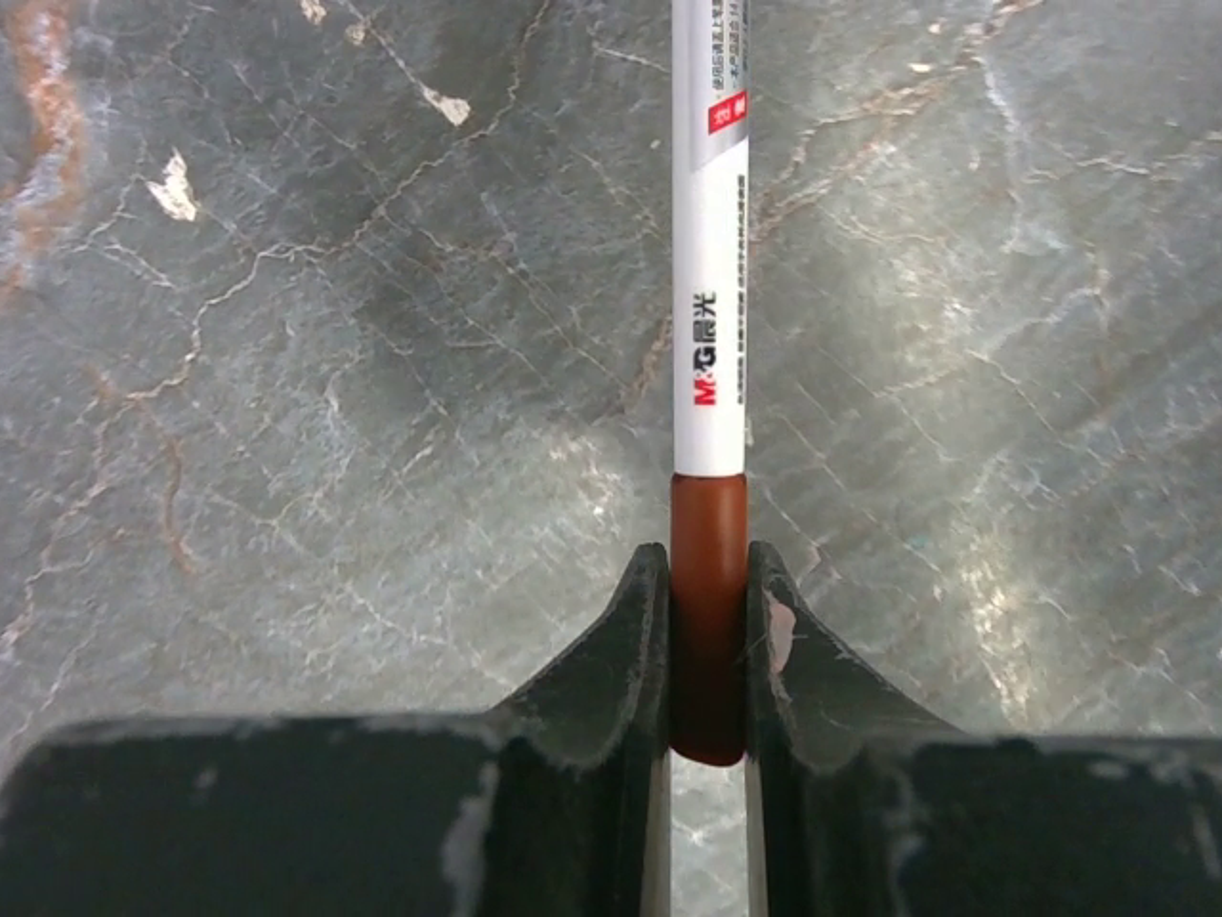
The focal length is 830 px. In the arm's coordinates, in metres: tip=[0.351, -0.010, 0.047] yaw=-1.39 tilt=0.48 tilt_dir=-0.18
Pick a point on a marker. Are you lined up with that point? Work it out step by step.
Marker: at (707, 577)
Where the gripper would land: (682, 476)
Gap right in the picture ≈ -0.006 m (as if seen from straight overhead; perspective puts the point's pixel right of the landing spot)
Gap up in the picture ≈ 0.017 m (as if seen from straight overhead; perspective puts the point's pixel below the landing spot)
Picture right, in the arm's axes = (cos(yaw), sin(yaw)) = (cos(-1.39), sin(-1.39)) = (0.180, -0.984)
Picture up, in the arm's axes = (-sin(yaw), cos(yaw)) = (0.984, 0.180)
Move = gap right * picture right + gap up * picture up = -0.006 * (0.180, -0.984) + 0.017 * (0.984, 0.180) = (0.016, 0.009) m
Target = tip + move = (0.351, -0.010) + (0.016, 0.009) = (0.367, -0.001) m
Length of the move = sqrt(0.016^2 + 0.009^2) = 0.018 m
Lined up (within 0.02 m)? 0.018 < 0.02, so yes
